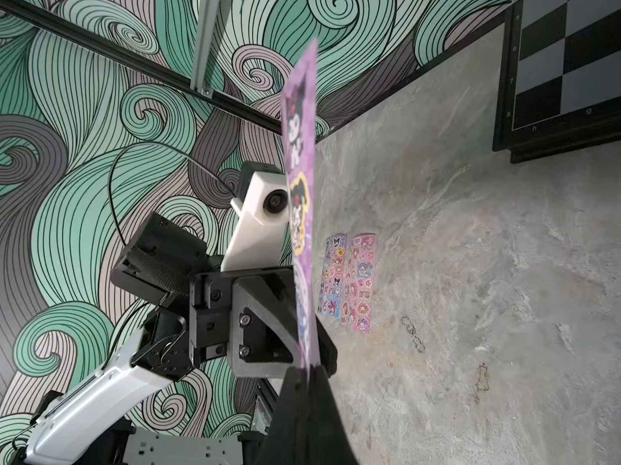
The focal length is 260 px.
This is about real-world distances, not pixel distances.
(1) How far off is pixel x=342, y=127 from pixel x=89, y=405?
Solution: about 68.5cm
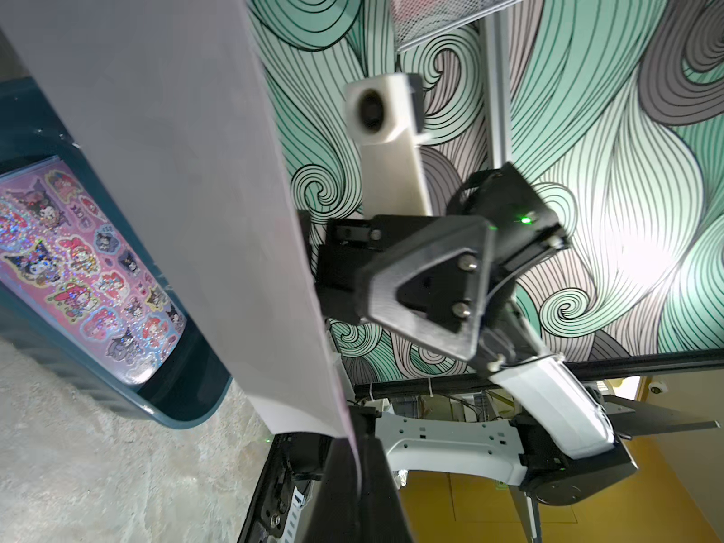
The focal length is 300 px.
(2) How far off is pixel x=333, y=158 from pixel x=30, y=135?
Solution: about 40.2cm
